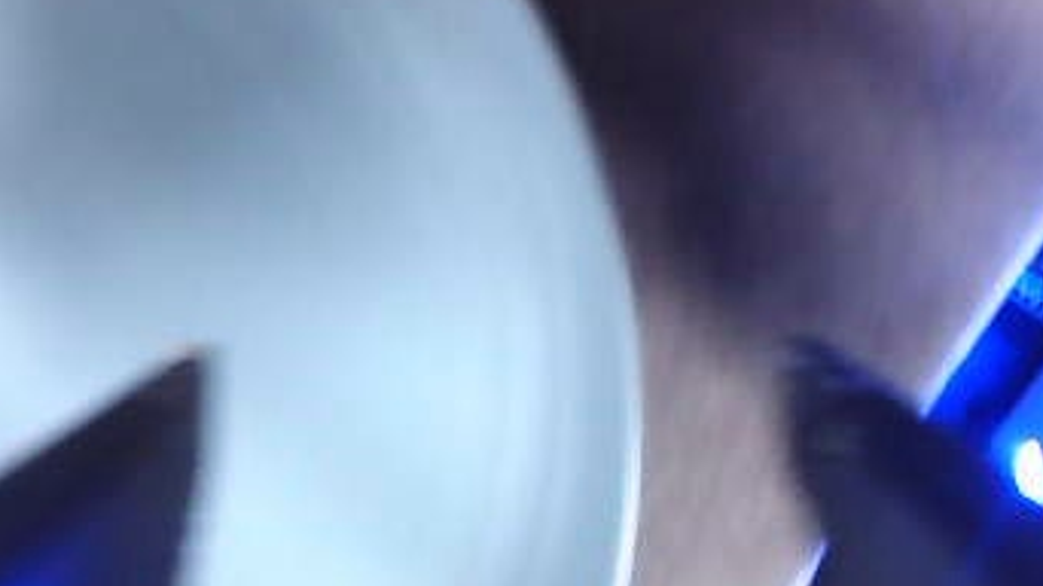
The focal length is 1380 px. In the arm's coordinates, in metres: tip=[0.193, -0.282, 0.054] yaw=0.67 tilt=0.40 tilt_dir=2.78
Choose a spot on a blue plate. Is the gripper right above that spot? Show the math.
Blue plate: pixel (25, 74)
Where the gripper would land: (569, 318)
Error right in the image ~ -0.074 m
Error up in the image ~ 0.031 m
Image right, in the arm's axes = (cos(yaw), sin(yaw)) = (cos(0.67), sin(0.67)) = (0.784, 0.621)
Image up, in the arm's axes = (-sin(yaw), cos(yaw)) = (-0.621, 0.784)
Move = error right * image right + error up * image up = -0.074 * (0.784, 0.621) + 0.031 * (-0.621, 0.784) = (-0.077, -0.022) m
Target = tip + move = (0.193, -0.282) + (-0.077, -0.022) = (0.116, -0.304) m
Length of the move = sqrt((-0.077)**2 + (-0.022)**2) = 0.080 m
Lined up (within 0.02 m)? 0.080 >= 0.02, so no
